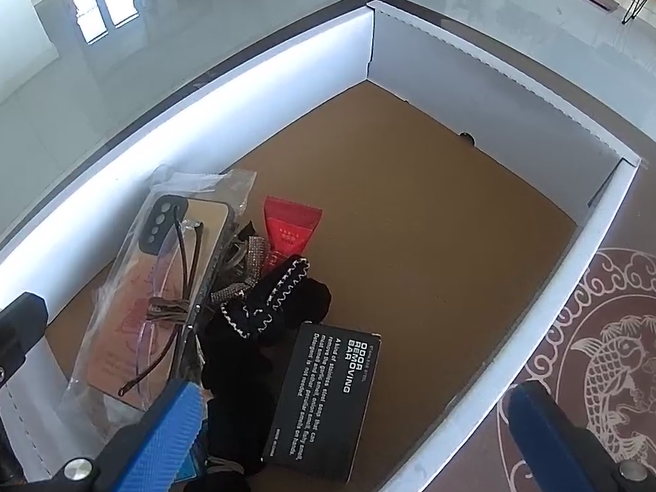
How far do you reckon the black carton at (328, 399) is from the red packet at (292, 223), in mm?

101

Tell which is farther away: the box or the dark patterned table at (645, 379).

dark patterned table

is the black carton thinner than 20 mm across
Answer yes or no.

No.

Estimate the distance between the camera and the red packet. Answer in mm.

234

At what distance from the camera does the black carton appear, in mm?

204

